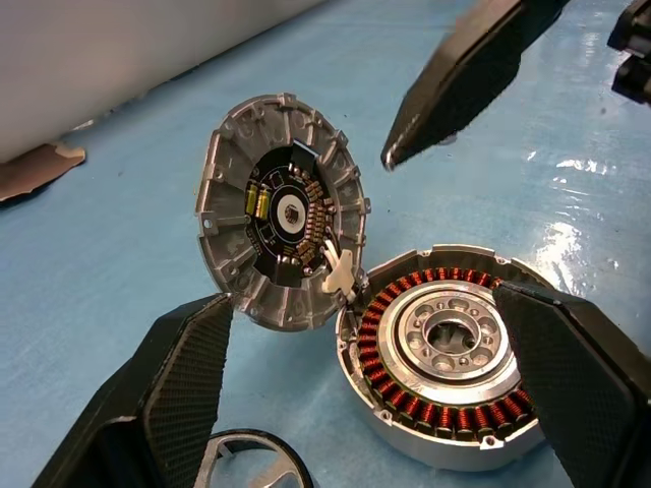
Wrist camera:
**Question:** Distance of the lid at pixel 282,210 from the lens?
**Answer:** ~15.9 cm

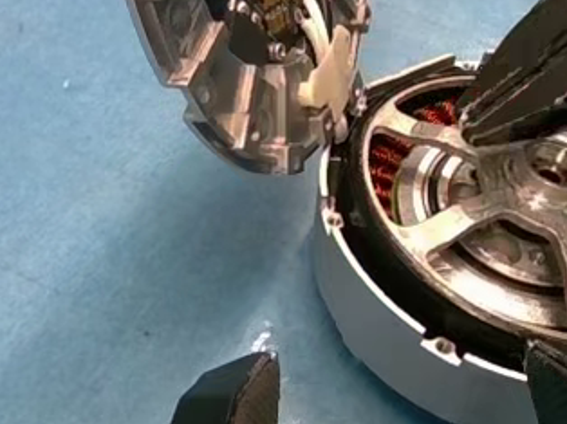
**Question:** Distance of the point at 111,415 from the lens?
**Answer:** ~14.5 cm

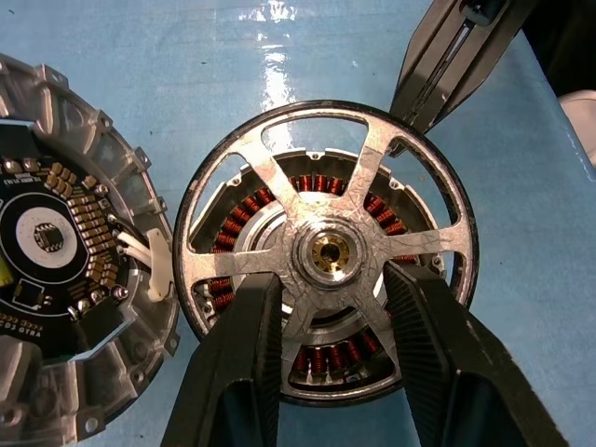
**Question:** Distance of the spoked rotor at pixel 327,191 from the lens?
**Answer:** ~14.5 cm

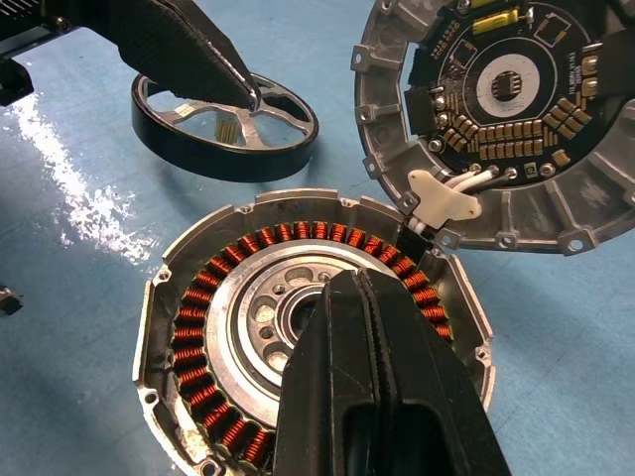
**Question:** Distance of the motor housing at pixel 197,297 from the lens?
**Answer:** ~11.8 cm

